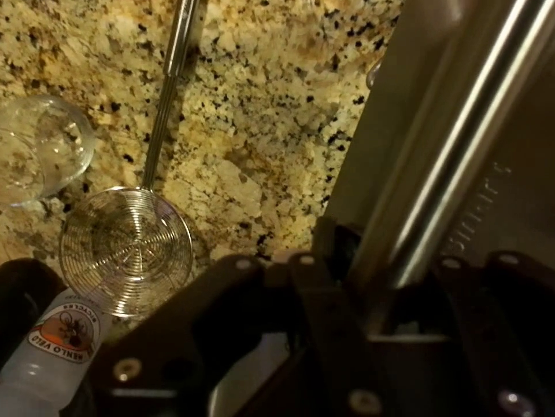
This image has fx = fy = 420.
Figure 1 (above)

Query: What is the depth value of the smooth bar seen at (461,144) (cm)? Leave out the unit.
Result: 10.5
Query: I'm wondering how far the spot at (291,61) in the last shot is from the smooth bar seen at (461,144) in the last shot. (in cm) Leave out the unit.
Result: 31.3
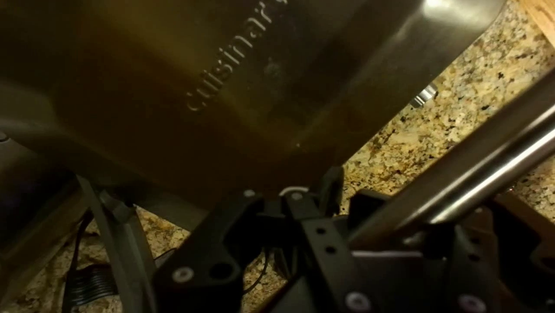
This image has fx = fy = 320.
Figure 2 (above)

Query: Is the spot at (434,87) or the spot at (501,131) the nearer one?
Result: spot at (501,131)
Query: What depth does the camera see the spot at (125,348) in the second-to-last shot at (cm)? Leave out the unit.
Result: 8.8
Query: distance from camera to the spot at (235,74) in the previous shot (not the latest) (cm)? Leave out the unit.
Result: 39.8
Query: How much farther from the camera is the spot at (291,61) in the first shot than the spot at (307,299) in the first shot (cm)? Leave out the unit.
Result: 28.9
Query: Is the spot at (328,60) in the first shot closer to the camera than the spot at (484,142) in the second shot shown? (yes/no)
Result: no
